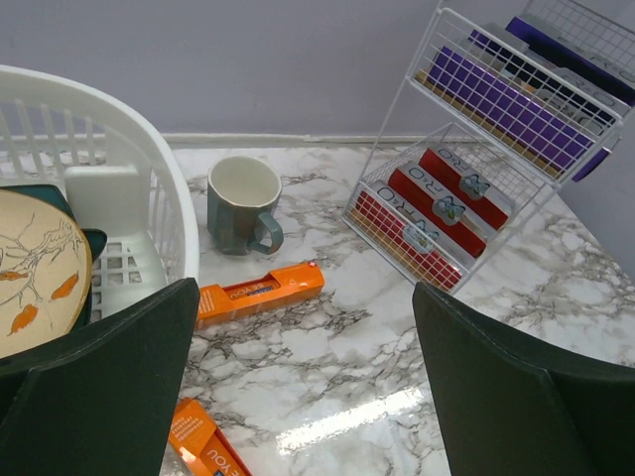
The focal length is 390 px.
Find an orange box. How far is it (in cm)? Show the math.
Position in the image: (285, 287)
Edge pixels: (254, 280), (262, 310)
Size in the image = √((262 - 254)² + (310 - 280)²) = 31 px
True size ≈ 3.7 cm
Distance from the camera = focal length × true size / size in the image = 390 × 3.7 / 31 = 46.5 cm
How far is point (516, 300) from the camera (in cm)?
60.3
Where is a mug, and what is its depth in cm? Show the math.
Position in the image: (243, 185)
Edge pixels: (245, 157), (245, 254)
Size in the image = 254 - 157 = 97 px
True size ≈ 12.2 cm
Distance from the camera = focal length × true size / size in the image = 390 × 12.2 / 97 = 49.1 cm
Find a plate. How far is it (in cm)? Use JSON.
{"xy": [45, 252], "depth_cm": 36.1}
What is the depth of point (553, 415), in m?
0.061
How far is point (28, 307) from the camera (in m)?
0.336
